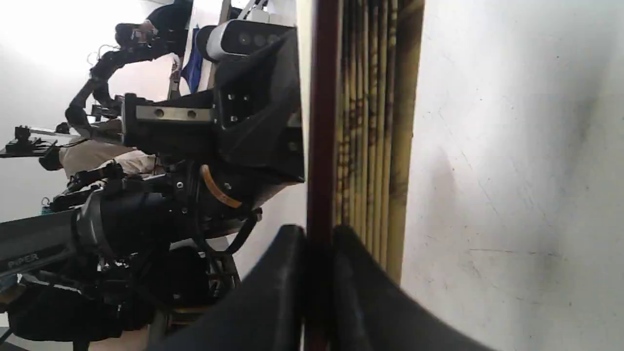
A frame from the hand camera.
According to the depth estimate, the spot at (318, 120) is 4.0 inches from the camera.
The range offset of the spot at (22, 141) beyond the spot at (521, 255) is 63.6 inches.
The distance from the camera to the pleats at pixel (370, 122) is 5.0 inches.
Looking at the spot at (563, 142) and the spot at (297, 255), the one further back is the spot at (563, 142).
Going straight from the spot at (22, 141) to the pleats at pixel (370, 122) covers 83.5 inches.
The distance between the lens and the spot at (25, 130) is 73.8 inches.
